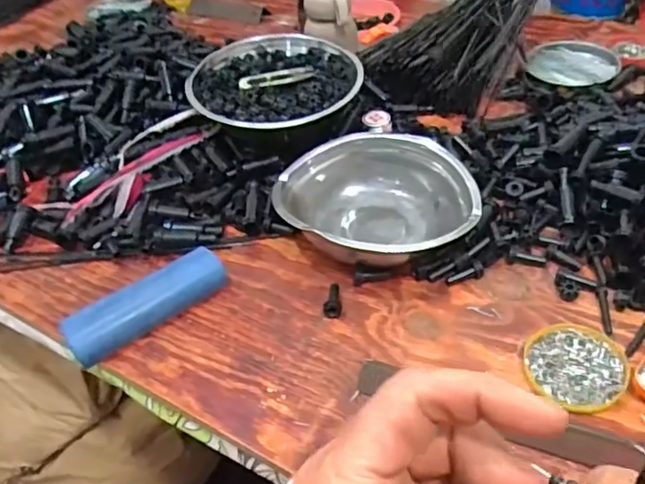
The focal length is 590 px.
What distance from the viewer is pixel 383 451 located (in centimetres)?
17.6

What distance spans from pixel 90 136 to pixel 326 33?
358mm

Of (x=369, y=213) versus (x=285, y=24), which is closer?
(x=369, y=213)

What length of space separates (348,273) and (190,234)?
193mm

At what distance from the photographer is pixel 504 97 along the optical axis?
85.6cm

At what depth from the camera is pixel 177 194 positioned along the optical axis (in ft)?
2.404

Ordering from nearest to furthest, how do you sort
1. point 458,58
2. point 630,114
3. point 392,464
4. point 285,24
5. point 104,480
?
point 392,464, point 630,114, point 458,58, point 104,480, point 285,24

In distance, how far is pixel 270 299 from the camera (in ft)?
2.015

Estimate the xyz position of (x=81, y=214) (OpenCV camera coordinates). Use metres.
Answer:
(-0.290, -0.034, 0.718)

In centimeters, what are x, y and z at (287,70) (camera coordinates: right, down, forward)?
(-4.9, -24.2, 83.6)

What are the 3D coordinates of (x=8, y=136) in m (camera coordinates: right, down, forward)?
(-0.434, -0.146, 0.830)

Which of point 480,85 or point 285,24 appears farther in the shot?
point 285,24

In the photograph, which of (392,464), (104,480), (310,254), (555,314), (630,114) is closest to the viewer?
(392,464)

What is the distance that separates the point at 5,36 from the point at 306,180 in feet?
2.874

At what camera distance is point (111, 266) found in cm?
67.6

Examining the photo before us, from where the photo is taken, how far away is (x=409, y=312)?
582 millimetres

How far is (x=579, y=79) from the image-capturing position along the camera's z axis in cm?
84.9

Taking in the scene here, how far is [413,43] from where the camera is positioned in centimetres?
88.9

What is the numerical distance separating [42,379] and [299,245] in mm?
501

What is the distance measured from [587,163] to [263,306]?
0.384m

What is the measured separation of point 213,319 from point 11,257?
0.918ft

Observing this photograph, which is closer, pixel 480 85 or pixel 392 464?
pixel 392 464

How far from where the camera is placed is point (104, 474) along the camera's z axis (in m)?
1.004
